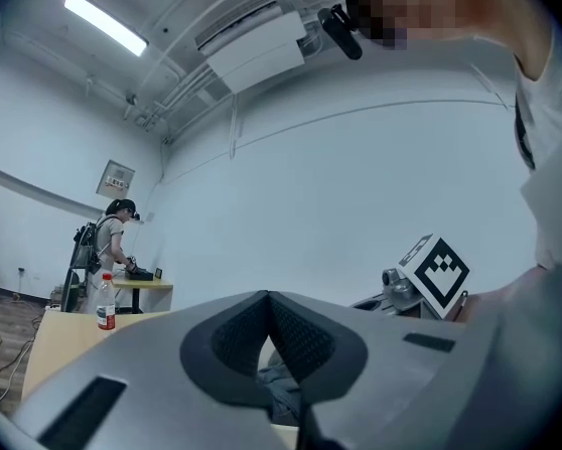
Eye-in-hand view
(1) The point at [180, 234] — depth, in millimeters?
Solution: ~1506 mm
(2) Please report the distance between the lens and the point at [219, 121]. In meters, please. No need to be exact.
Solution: ~1.74 m
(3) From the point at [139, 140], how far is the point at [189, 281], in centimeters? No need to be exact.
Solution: ~256 cm
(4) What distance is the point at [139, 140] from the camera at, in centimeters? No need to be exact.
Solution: ~177 cm
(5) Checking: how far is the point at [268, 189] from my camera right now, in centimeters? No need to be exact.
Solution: ~111 cm
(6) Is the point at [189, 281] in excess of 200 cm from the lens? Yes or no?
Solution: No
